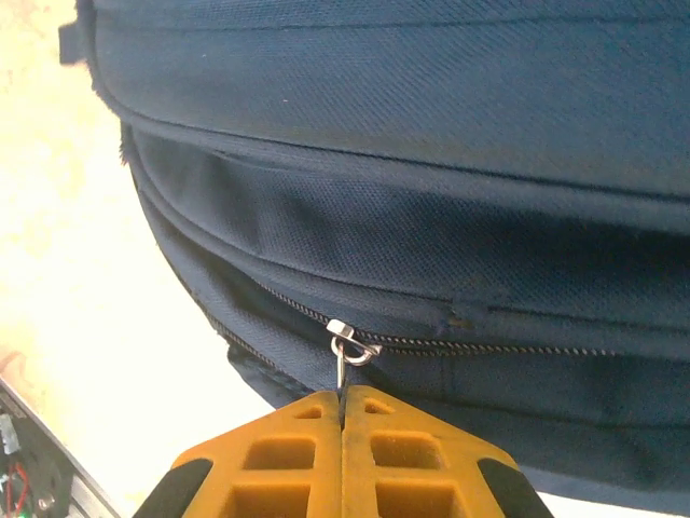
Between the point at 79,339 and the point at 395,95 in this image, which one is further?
the point at 79,339

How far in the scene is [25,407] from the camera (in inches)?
15.10

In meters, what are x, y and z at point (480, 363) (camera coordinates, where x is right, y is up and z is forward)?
(0.032, -0.025, 0.098)

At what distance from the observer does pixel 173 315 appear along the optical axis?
260 millimetres

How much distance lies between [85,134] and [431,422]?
12.38 inches

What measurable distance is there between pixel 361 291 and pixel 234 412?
18.2 cm

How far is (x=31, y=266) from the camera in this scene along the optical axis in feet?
1.156

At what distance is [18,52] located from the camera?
1.085 feet

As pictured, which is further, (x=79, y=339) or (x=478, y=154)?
(x=79, y=339)

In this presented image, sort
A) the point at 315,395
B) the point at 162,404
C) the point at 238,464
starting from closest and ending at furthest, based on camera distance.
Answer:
the point at 238,464 < the point at 315,395 < the point at 162,404

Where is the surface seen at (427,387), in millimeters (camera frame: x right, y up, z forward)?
(21, -32, 103)

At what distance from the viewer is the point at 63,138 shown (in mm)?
309

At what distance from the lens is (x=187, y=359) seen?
257mm

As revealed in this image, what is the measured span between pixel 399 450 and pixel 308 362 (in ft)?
0.135

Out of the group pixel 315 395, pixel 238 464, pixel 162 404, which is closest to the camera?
pixel 238 464

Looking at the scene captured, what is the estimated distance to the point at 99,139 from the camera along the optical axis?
285mm

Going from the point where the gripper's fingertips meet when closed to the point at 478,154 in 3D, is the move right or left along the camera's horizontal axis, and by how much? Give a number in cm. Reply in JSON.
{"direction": "right", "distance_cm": 2.2}

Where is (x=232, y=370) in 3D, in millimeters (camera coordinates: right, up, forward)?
(-62, -64, 238)

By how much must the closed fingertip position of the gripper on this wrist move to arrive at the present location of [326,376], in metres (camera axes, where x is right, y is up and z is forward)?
(-0.005, 0.004, 0.014)

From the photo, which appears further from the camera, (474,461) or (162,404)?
(162,404)

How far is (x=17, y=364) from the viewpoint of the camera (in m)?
0.385

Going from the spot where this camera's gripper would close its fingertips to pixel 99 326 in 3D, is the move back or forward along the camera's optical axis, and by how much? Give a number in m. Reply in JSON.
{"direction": "forward", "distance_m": 0.212}

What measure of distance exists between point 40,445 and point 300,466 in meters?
0.406

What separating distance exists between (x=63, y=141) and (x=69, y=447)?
24.5 centimetres

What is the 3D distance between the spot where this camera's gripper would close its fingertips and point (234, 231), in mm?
50

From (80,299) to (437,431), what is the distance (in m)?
0.325

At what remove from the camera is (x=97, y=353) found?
1.020 ft
